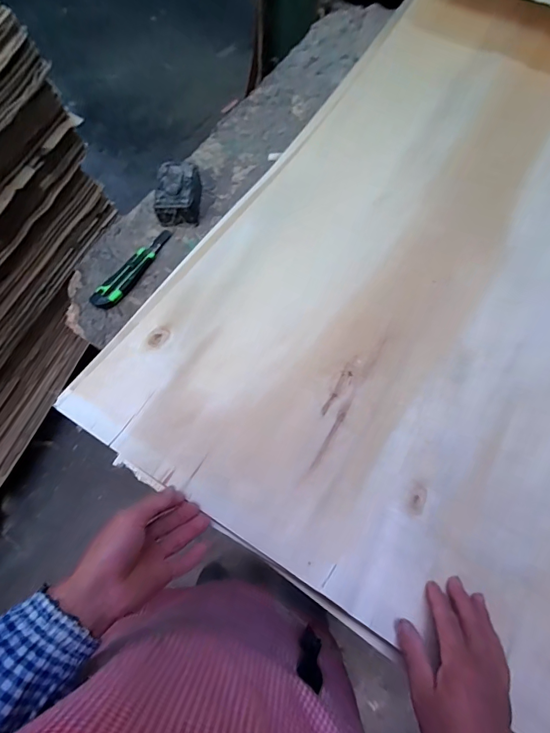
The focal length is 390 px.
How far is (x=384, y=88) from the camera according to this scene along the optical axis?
76.9 cm

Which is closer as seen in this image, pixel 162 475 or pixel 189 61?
pixel 162 475

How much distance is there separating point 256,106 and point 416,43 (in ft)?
1.15

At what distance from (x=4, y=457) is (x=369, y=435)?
1.09 m

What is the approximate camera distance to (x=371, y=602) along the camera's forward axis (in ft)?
1.39

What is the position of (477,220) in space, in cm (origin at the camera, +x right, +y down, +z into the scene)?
(33.7, -24.3, 65.2)

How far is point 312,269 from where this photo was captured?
2.034 ft

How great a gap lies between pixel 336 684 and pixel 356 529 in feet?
0.72

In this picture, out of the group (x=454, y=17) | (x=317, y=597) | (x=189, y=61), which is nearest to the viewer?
(x=317, y=597)

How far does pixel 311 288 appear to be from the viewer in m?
0.61

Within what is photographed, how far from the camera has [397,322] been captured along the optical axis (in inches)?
23.22

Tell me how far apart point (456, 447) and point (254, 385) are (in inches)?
11.06

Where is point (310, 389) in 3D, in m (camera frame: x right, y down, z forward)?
(0.048, 0.032, 0.534)

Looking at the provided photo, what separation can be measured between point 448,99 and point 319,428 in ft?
2.29

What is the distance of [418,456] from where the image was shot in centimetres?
50.3

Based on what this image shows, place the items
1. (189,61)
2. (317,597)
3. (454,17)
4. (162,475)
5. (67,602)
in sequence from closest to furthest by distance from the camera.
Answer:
(67,602), (317,597), (162,475), (454,17), (189,61)

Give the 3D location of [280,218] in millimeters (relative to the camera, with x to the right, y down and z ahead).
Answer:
(10, -247, 654)

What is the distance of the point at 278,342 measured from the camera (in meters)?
0.57

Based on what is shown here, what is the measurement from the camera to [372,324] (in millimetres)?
586

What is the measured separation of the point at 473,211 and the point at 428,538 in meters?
0.53

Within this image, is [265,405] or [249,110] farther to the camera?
[249,110]

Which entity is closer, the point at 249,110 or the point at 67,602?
the point at 67,602

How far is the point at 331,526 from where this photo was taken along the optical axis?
1.487ft
